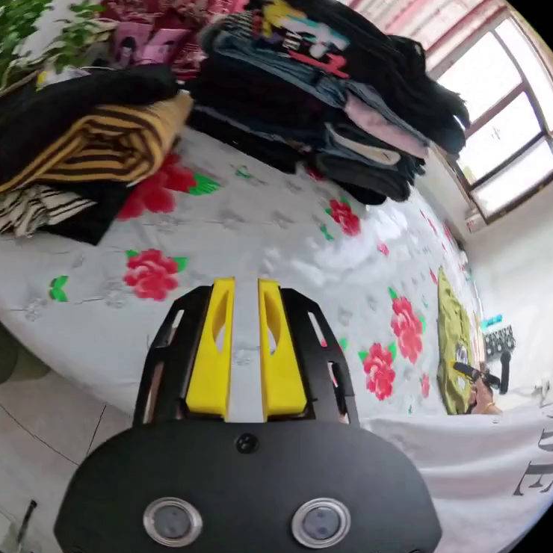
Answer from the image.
> Please verify whether the lens is less than 9.2 centimeters from pixel (168, 359).
Yes.
> What distance separates pixel (208, 408) from the camera?
~6 centimeters.
> Assess if pixel (128, 305) is at a larger distance from the camera than pixel (119, 212).
No.
> Find the distance between pixel (336, 153) and the camera.
~53 centimeters.
> Depth of pixel (270, 276) minus depth of pixel (114, 246)?
~12 centimeters.
> Quick check: how far is pixel (208, 408) from pixel (114, 246)?
~28 centimeters.
> Could you tell me how far apart pixel (168, 359) and pixel (128, 305) really are?
~21 centimeters.
